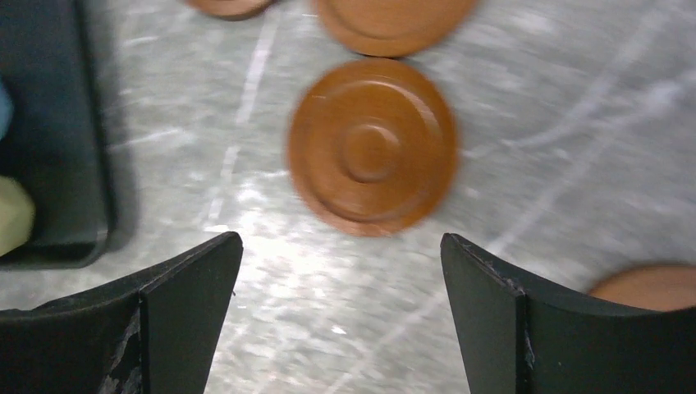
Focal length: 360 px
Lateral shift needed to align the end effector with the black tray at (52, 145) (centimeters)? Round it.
24 cm to the left.
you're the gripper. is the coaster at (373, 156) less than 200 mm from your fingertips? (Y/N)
Y.
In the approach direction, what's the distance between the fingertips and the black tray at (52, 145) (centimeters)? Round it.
14 cm.
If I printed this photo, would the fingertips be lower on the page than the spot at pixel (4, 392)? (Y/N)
N.
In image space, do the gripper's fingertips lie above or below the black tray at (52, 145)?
Below.
